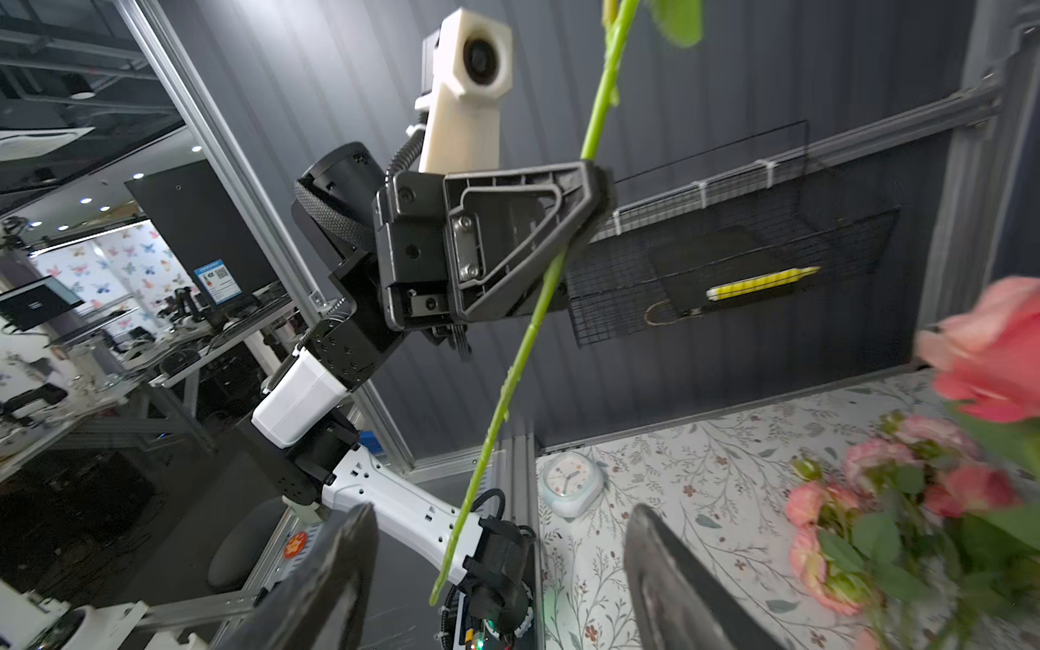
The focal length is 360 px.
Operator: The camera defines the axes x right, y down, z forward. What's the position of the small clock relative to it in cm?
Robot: (12.0, 25.5, 61.7)
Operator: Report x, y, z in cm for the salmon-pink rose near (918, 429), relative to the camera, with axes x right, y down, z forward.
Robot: (53.9, 13.7, 46.9)
